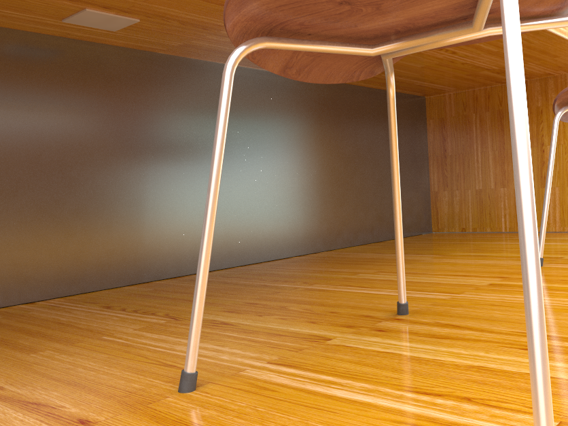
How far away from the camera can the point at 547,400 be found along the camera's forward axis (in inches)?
14.4

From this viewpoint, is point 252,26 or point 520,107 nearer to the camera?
point 520,107

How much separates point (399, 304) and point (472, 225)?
1548 mm

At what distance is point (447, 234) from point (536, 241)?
6.55 ft

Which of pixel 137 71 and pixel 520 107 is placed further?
pixel 137 71

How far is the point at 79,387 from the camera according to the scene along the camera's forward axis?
65 cm

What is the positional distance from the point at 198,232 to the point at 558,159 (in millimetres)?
1325

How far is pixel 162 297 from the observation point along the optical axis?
122cm

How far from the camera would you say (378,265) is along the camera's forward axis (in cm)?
151

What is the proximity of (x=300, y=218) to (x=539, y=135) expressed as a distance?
96cm

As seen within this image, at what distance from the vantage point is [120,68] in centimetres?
142

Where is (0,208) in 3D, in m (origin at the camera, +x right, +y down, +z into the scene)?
(-0.56, -0.01, 1.22)

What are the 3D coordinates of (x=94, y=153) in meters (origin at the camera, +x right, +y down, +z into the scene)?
(-0.42, -0.13, 1.37)

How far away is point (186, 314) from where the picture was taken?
3.36 feet

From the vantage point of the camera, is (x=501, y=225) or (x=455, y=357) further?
(x=501, y=225)

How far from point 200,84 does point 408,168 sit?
1.04m

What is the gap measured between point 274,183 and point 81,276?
2.14 ft

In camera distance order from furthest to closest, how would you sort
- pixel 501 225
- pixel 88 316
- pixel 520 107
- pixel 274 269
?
pixel 501 225 > pixel 274 269 > pixel 88 316 > pixel 520 107

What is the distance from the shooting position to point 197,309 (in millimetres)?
607

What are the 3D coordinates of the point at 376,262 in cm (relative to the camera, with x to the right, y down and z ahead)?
(24, 13, 157)

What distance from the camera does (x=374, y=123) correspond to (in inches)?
85.6

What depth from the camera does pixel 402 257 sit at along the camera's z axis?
882 millimetres

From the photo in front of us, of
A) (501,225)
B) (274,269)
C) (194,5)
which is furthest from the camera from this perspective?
(501,225)
